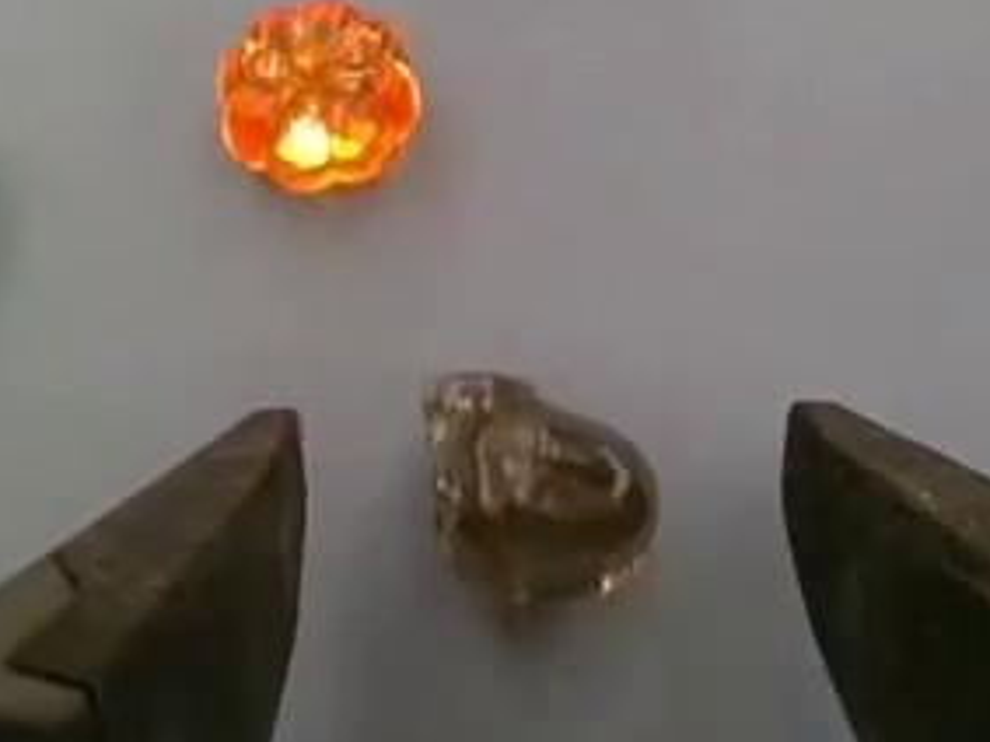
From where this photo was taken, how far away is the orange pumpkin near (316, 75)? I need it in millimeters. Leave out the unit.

131

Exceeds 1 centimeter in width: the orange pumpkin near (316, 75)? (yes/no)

yes

